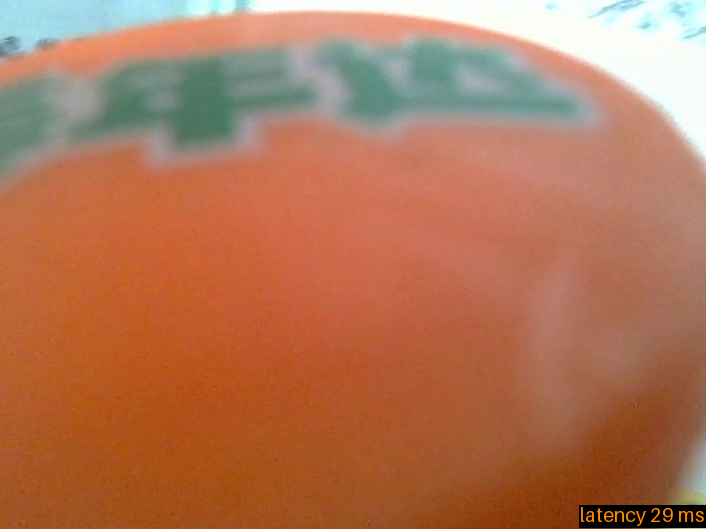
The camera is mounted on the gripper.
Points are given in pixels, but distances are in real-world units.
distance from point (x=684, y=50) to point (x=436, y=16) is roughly 6 inches
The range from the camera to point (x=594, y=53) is 14 inches.
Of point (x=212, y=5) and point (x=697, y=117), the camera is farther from point (x=212, y=5).
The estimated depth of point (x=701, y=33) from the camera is 13 inches.
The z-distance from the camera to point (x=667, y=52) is 13 inches.
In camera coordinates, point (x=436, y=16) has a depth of 14 inches.
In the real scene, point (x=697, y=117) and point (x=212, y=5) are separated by 14 inches, point to point.
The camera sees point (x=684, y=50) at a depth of 13 inches.
